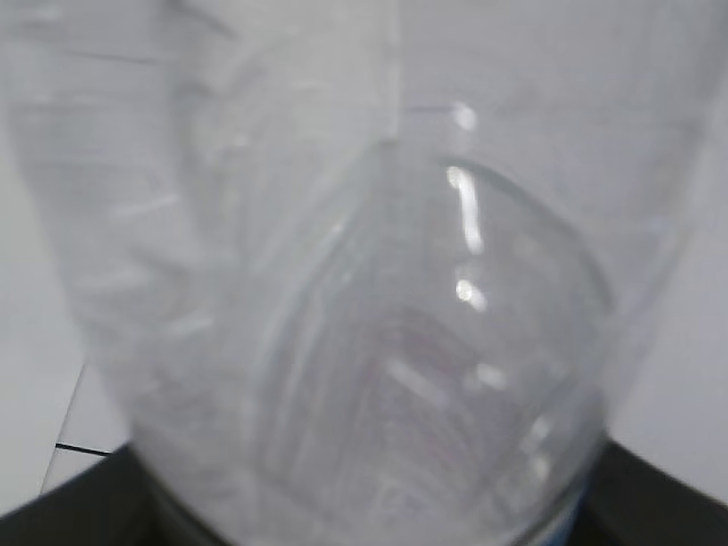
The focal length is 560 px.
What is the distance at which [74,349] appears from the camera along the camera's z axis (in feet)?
1.791

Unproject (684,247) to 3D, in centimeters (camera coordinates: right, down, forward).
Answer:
(22.2, -0.3, 39.4)

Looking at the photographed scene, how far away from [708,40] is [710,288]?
0.626 feet

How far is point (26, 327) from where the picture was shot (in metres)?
0.481

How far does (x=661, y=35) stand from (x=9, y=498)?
0.651m

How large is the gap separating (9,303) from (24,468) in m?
0.151

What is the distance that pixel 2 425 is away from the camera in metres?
0.464

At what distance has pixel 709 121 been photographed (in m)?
0.412

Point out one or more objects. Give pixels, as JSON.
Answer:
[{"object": "clear bottle", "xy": [375, 284]}]

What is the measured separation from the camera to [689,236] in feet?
1.298

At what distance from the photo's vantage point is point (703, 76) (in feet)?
1.375

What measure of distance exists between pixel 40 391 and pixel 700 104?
59.4cm

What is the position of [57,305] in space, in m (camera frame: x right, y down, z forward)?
(-0.284, 0.049, 0.517)

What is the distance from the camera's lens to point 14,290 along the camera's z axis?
0.464 meters

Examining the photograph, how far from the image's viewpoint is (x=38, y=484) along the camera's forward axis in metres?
0.511
